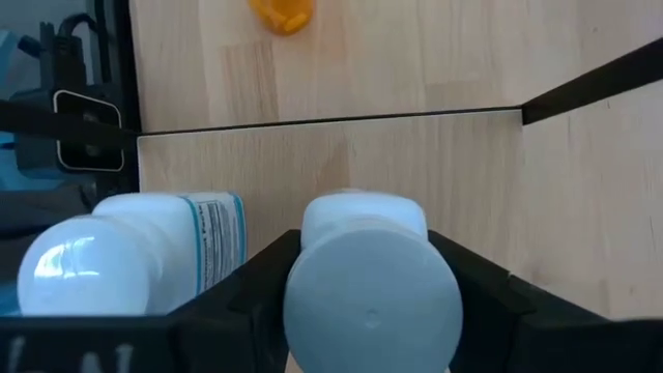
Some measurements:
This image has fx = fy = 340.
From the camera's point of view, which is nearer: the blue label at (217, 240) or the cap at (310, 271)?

The cap, it seems.

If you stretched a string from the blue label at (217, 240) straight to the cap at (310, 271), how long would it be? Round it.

About 0.08 m apart.

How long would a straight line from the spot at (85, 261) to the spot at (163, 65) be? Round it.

Around 0.17 m.

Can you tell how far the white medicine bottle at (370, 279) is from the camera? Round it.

0.07 m or so.

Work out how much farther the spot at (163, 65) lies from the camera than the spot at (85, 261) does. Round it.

Close to 0.13 m.

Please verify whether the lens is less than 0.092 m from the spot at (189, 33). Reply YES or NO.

NO

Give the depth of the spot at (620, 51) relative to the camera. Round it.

Maybe 0.20 m.

